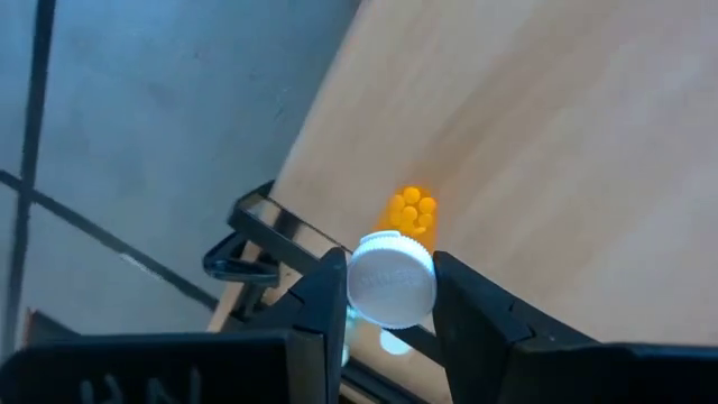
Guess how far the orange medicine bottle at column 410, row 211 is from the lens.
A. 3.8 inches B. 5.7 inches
B. 5.7 inches
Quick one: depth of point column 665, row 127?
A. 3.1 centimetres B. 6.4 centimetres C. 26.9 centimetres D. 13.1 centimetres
D. 13.1 centimetres
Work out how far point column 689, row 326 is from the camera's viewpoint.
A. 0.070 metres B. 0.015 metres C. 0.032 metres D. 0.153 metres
D. 0.153 metres
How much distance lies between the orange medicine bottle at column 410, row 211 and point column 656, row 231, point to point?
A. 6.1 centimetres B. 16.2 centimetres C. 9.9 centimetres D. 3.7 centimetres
C. 9.9 centimetres
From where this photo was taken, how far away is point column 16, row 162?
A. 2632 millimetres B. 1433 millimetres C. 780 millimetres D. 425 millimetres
B. 1433 millimetres
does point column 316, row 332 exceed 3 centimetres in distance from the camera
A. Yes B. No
A. Yes
